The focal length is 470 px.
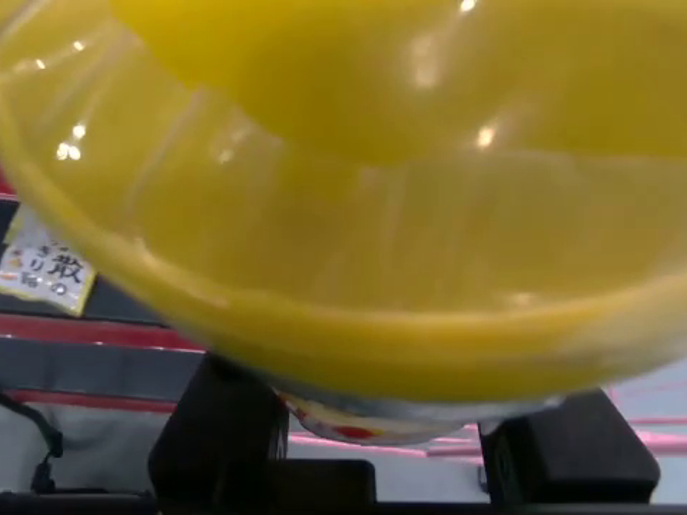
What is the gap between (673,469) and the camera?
48.56 inches

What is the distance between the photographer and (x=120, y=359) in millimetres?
984

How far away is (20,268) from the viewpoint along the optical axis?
0.621 meters

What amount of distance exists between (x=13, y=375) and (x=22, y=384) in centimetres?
2.6

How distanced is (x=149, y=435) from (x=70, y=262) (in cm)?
58.3

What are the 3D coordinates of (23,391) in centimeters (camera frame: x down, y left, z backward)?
(27.6, 65.8, -94.9)

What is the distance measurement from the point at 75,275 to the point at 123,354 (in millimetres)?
411

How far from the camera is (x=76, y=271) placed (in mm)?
633

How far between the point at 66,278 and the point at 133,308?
0.096 metres

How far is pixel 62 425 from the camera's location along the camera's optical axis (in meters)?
1.014

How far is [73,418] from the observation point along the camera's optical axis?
3.376ft

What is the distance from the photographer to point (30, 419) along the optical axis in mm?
925

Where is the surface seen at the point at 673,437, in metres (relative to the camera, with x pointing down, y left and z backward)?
(0.166, -0.305, -0.438)

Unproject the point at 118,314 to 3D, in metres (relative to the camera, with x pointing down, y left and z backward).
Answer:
(0.079, 0.311, -0.640)

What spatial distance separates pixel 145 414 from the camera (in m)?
1.063

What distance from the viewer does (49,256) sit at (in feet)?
2.071
